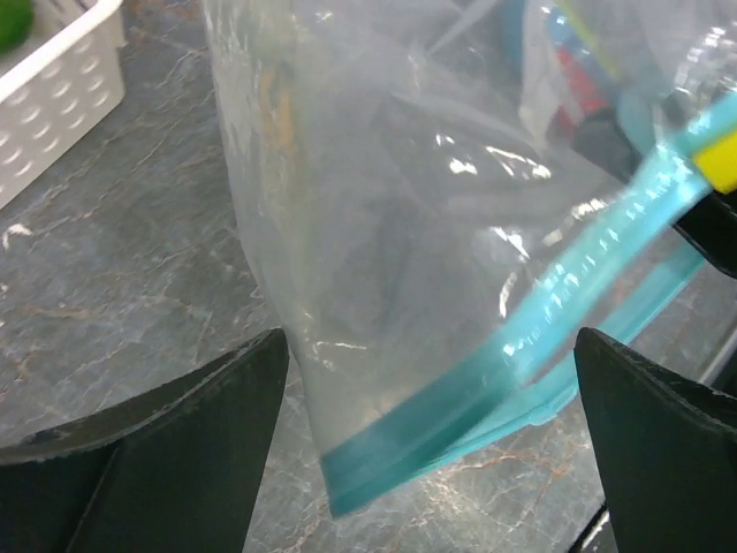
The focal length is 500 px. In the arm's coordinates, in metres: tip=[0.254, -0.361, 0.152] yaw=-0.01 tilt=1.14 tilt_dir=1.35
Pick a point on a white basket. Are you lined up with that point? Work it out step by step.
White basket: at (24, 100)
Where the gripper would land, going straight down: (329, 362)
Offset right in the image ≈ -0.128 m
Offset up in the image ≈ 0.087 m
Image right, in the arm's axes = (cos(yaw), sin(yaw)) = (cos(-0.01), sin(-0.01)) = (1.000, -0.010)
Image up, in the arm's axes = (-sin(yaw), cos(yaw)) = (0.010, 1.000)
Move = offset right × image right + offset up × image up = -0.128 × (1.000, -0.010) + 0.087 × (0.010, 1.000) = (-0.127, 0.088) m
New position = tip + move = (0.254, -0.361) + (-0.127, 0.088) = (0.127, -0.273) m
Distance to move = √((-0.127)² + 0.088²) = 0.155 m
Lined up (within 0.02 m)? 0.155 ≥ 0.02, so no
